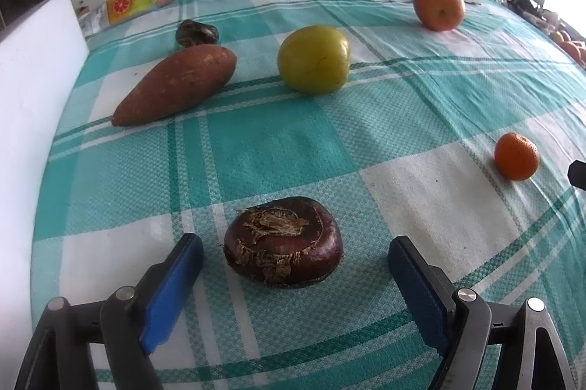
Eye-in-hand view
Input: Is the dark brown round fruit at (x=286, y=242) more than 3 centimetres in width? Yes or no?
Output: yes
Input: In terms of distance to the camera, which is greater: the dark brown round fruit at (x=286, y=242) or the sweet potato? Answer in a sentence.
Output: Between the dark brown round fruit at (x=286, y=242) and the sweet potato, the object deeper in the scene is the sweet potato.
Input: Which is the more distant of the orange fruit at (x=517, y=158) and the red apple? Answer in a sentence.
Output: Of the orange fruit at (x=517, y=158) and the red apple, the one sitting further away is the red apple.
